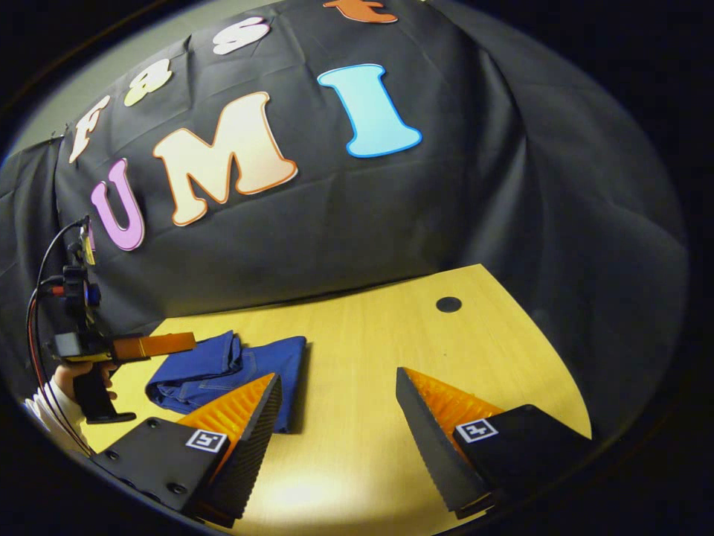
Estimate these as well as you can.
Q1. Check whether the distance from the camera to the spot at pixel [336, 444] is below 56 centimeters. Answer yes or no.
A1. Yes

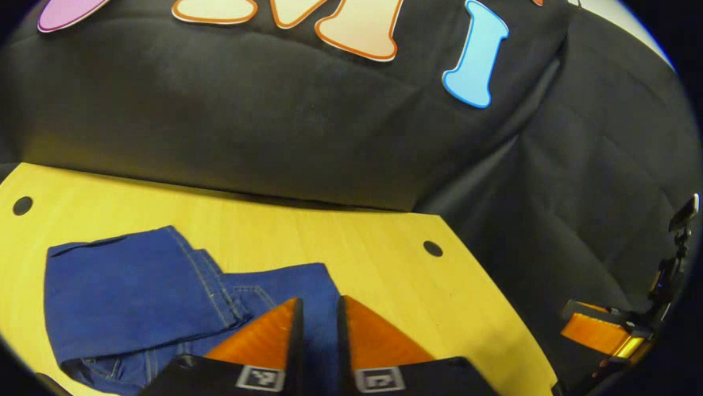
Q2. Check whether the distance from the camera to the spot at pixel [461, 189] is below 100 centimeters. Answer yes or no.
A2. Yes

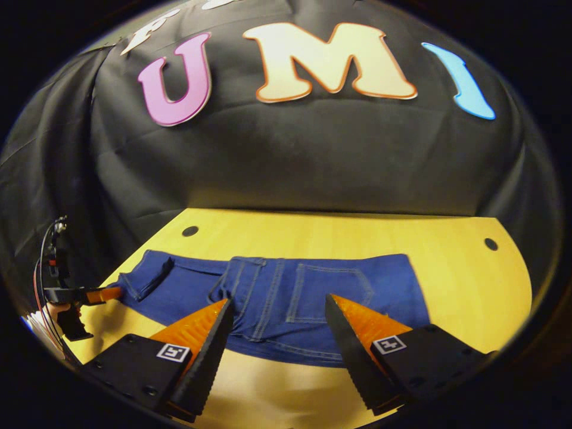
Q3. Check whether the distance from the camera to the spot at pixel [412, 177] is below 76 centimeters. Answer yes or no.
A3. Yes

